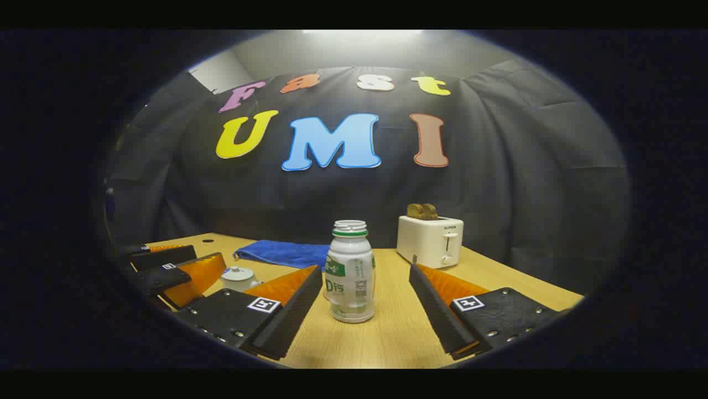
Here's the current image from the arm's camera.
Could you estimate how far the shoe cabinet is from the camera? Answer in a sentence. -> I can't tell, because I don't see any shoe cabinet.
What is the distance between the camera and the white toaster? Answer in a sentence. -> The camera sees the white toaster at a depth of 354 millimetres.
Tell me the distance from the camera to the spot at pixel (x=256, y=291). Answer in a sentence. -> From the look of it, the spot at pixel (x=256, y=291) is 85 millimetres from the camera.
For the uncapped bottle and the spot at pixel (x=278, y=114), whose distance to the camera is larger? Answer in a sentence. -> Of the uncapped bottle and the spot at pixel (x=278, y=114), the more distant from the viewpoint is the spot at pixel (x=278, y=114).
